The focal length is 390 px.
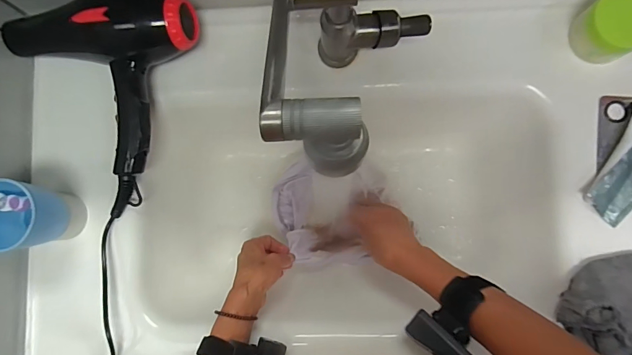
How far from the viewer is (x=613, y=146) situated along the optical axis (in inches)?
18.53

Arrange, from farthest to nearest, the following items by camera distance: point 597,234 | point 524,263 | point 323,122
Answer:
point 524,263, point 597,234, point 323,122

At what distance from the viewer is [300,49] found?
0.498 m

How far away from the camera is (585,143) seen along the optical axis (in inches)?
18.97

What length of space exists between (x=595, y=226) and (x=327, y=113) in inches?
15.99

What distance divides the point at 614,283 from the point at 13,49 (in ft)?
2.476

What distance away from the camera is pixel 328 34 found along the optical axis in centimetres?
43.1

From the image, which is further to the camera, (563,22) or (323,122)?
(563,22)

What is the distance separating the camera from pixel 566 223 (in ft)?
1.556

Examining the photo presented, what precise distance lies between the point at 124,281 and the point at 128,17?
322mm

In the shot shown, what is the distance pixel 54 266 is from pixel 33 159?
0.455ft

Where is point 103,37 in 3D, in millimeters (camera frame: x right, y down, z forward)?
(-249, -163, 457)

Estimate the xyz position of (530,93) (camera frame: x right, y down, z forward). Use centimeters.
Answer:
(26.9, -10.5, 49.7)

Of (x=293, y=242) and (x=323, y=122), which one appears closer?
(x=323, y=122)

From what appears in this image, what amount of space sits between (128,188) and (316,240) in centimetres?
26.7

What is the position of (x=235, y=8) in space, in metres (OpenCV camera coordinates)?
(-0.105, -0.218, 0.510)

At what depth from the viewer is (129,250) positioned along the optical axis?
1.604 ft

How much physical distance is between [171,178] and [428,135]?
0.380 metres

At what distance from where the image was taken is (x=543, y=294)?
1.594 ft

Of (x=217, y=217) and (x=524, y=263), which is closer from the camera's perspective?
(x=524, y=263)

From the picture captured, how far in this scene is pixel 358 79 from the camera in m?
0.540

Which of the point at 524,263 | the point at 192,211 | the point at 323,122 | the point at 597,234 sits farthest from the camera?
the point at 192,211

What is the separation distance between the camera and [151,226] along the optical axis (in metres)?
0.520
